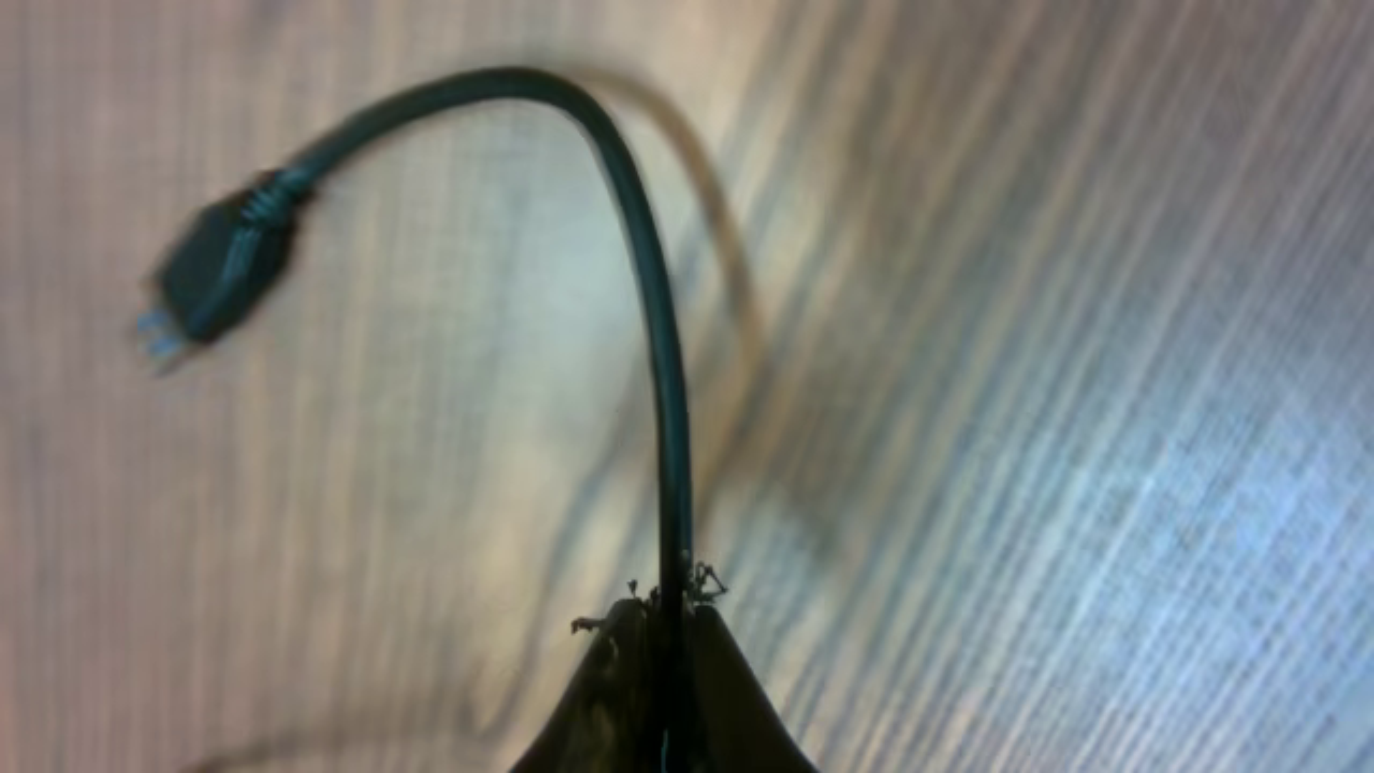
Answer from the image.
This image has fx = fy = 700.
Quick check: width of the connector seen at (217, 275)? 0.7 inches.
